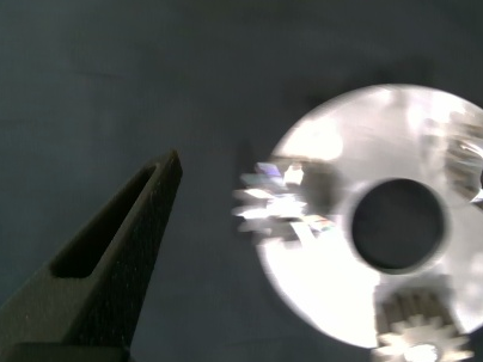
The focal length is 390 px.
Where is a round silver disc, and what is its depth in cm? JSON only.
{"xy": [377, 132], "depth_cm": 18.7}
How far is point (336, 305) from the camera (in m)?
0.207
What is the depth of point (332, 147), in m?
0.190
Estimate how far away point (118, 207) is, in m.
0.096
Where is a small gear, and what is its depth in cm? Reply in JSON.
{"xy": [422, 351], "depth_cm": 17.8}
